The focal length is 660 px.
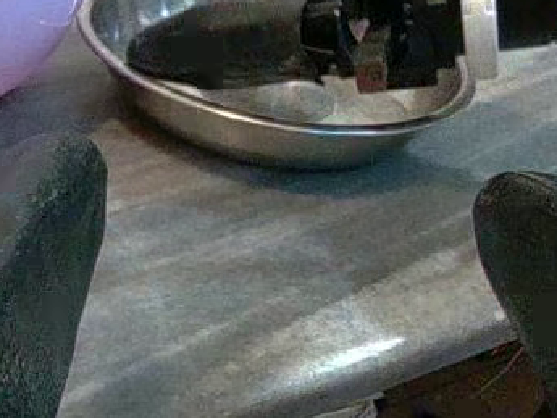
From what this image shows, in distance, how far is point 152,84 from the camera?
0.704ft

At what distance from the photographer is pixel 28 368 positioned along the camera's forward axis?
0.07 m

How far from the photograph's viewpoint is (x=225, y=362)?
0.16 m

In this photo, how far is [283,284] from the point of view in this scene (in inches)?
7.37

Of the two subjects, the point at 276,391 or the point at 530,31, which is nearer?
the point at 276,391

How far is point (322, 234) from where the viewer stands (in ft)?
0.68

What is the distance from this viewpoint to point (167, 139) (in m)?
0.23

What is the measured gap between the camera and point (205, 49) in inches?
8.66

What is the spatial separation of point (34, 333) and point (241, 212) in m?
0.14

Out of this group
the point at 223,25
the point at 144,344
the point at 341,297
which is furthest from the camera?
the point at 223,25

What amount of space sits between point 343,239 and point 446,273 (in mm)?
33

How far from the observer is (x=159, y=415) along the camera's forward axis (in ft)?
0.49

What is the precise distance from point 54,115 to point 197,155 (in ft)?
0.18

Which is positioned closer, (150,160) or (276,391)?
(276,391)

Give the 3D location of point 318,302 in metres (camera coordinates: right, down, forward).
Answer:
(0.011, 0.025, 0.185)

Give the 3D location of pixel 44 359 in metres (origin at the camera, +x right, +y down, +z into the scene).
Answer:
(-0.028, 0.017, 0.077)

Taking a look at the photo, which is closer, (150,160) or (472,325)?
(472,325)

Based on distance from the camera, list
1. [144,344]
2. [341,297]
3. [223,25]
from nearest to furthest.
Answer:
[144,344] → [341,297] → [223,25]

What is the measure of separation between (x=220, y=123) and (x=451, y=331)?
0.311 feet

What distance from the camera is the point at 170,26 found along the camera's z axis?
22.8 cm

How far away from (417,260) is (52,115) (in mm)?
137

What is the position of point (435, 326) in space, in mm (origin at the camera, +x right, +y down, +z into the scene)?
(44, 32, 188)
